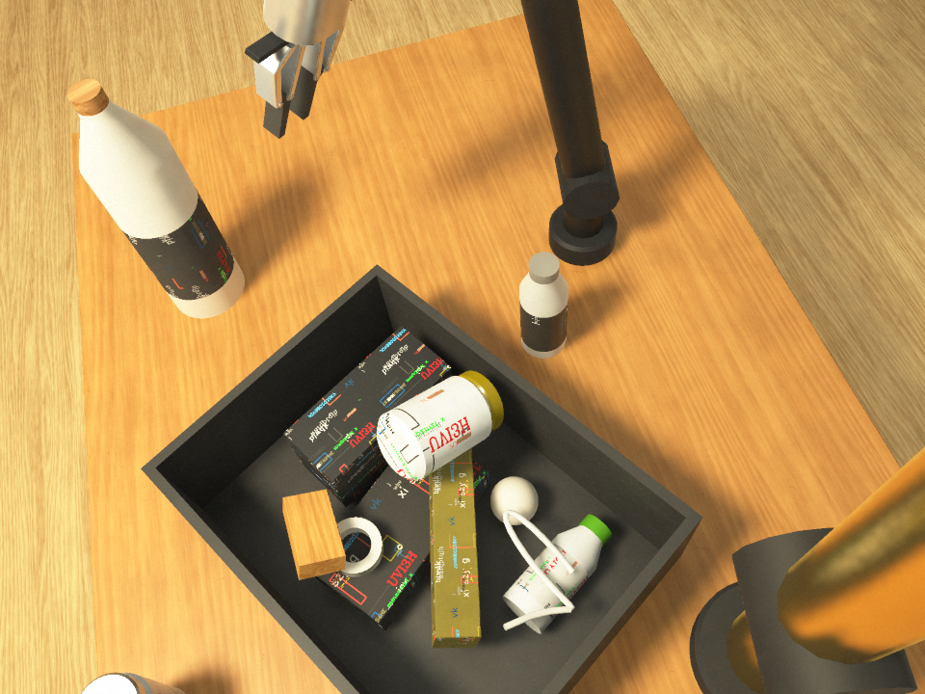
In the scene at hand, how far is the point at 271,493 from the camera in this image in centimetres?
83.1

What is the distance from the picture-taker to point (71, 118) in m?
2.117

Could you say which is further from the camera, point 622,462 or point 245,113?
point 245,113

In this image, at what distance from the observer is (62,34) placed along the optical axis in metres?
2.297

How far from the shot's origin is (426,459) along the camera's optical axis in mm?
677

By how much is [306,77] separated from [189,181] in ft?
0.605

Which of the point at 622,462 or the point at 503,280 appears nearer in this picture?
the point at 622,462

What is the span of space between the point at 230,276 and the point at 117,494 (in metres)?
0.272

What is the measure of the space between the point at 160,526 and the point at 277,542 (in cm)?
12.8

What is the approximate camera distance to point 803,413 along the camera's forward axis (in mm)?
830

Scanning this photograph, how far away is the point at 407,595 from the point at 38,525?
1111mm

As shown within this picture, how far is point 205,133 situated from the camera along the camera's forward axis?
1.109 metres

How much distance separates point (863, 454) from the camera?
802 millimetres

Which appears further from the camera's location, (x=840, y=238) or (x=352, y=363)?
(x=840, y=238)

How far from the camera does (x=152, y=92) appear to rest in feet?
7.026

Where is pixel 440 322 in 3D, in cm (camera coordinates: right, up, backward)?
(-2.1, 2.4, -78.0)

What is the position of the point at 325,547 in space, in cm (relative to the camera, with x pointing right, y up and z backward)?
(-12.0, -17.6, -69.8)
